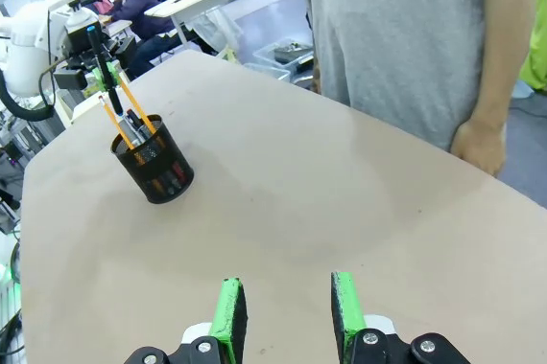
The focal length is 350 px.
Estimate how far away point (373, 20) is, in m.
0.42
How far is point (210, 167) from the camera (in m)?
0.49
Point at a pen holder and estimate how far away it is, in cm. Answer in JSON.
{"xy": [155, 165], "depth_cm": 43.0}
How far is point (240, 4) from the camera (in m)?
3.23
